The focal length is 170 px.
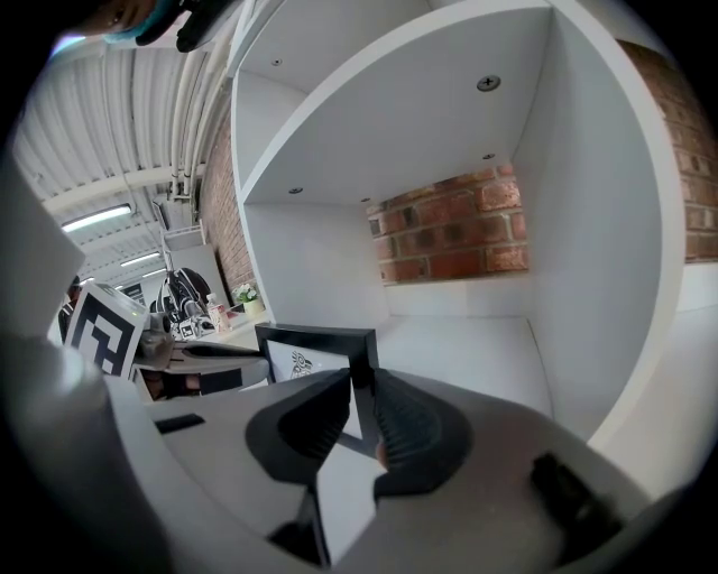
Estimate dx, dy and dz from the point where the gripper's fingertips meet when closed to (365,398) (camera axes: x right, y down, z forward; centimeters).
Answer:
(1.0, 3.0, 0.3)

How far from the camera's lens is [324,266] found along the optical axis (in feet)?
0.767

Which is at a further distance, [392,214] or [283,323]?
[392,214]

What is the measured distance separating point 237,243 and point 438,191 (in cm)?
137.4

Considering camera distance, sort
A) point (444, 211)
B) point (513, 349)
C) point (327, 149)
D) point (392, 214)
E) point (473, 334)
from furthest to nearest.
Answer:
point (392, 214) > point (444, 211) > point (473, 334) > point (513, 349) > point (327, 149)

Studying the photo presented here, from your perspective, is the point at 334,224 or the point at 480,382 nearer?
the point at 480,382

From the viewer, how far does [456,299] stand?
269mm

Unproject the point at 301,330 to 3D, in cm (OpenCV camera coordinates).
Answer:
(-4.9, 3.8, 13.3)

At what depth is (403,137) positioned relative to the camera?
10.5 centimetres

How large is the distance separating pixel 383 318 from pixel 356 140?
300 mm

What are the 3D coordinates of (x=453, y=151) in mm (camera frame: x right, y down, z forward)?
(95, -135, 132)

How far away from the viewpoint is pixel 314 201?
21.0 centimetres

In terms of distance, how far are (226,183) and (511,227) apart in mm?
1726

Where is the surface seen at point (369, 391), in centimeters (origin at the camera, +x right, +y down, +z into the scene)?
(0.7, 7.6, 10.8)

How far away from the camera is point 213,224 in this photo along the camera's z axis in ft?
5.085

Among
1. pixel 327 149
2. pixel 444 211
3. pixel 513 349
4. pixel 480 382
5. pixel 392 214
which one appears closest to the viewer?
pixel 327 149

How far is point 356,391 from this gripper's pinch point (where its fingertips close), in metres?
0.027

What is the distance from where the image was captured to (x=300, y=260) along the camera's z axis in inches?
8.04

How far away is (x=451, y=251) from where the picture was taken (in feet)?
1.070

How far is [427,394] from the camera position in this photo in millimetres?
70

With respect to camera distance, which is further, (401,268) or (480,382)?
(401,268)

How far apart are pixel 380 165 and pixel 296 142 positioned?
9.1 cm

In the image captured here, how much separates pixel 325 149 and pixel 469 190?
29.8 cm

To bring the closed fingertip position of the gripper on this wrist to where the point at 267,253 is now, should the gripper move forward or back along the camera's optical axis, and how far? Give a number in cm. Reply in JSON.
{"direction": "forward", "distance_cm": 6.5}

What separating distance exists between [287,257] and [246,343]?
2.215ft

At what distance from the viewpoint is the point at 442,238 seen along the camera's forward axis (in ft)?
1.081

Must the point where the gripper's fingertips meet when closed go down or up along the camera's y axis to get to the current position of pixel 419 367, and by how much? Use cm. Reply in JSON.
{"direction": "down", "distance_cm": 4.8}
